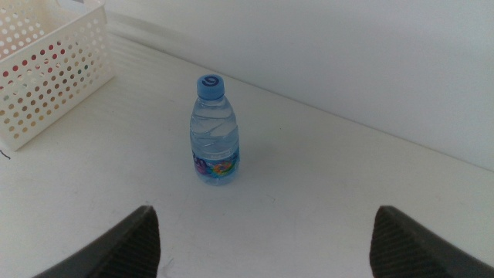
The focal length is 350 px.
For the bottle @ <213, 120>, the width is six centimetres.
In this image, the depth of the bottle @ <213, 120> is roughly forty-two centimetres.
